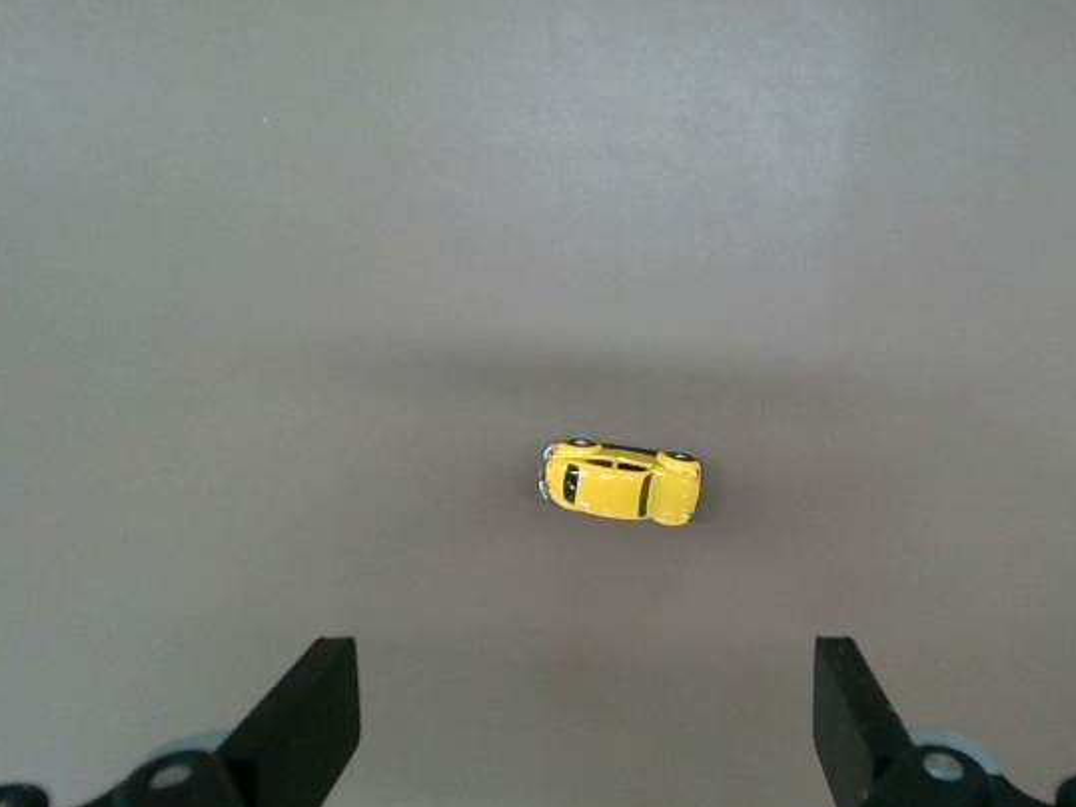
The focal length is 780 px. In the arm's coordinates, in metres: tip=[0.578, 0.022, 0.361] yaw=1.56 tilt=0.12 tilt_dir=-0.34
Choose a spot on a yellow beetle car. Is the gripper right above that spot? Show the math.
Yellow beetle car: at (623, 482)
Where the gripper would land: (643, 341)
Gap right in the image: about -0.013 m
Gap up in the image: about -0.085 m
Image right, in the arm's axes = (cos(yaw), sin(yaw)) = (cos(1.56), sin(1.56)) = (0.011, 1.000)
Image up, in the arm's axes = (-sin(yaw), cos(yaw)) = (-1.000, 0.011)
Move = gap right * image right + gap up * image up = -0.013 * (0.011, 1.000) + (-0.085) * (-1.000, 0.011) = (0.085, -0.014) m
Target = tip + move = (0.578, 0.022) + (0.085, -0.014) = (0.663, 0.008) m
Length of the move = sqrt(0.085^2 + (-0.014)^2) = 0.086 m
Lined up (within 0.02 m)? 0.086 >= 0.02, so no
